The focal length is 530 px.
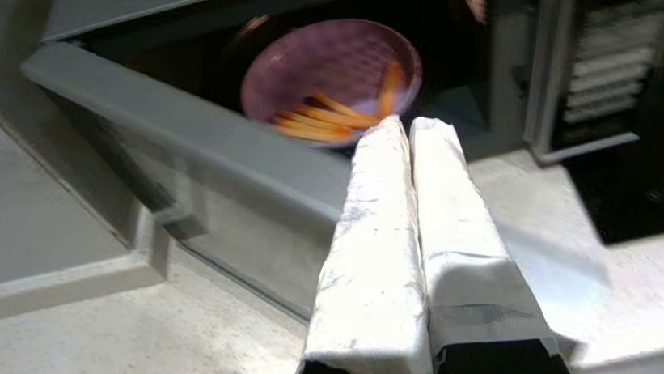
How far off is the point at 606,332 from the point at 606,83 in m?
0.220

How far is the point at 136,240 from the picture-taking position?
1.838 ft

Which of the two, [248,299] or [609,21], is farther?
[248,299]

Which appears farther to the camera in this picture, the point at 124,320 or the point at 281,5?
the point at 124,320

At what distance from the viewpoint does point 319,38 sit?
63.1cm

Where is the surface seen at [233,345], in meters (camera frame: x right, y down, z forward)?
(-0.094, 0.152, 0.514)

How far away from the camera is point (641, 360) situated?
1.425 feet

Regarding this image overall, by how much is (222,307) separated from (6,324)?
0.825 feet

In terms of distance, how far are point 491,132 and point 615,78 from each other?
0.421 feet

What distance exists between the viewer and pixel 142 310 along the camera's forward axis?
1.830 ft

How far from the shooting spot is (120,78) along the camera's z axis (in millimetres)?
333

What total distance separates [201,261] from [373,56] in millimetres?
298

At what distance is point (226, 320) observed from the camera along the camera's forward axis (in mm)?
529

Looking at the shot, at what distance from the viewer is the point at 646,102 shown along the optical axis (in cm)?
48.5

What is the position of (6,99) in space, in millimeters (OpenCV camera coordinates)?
(-250, -68, 409)

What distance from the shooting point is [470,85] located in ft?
1.804

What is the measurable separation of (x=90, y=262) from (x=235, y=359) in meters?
0.193

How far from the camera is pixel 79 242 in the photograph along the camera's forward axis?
54.0 centimetres

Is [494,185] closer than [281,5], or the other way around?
[281,5]

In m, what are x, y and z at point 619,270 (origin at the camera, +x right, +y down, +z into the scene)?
(0.263, 0.077, 0.467)

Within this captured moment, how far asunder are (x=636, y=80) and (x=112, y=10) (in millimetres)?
439
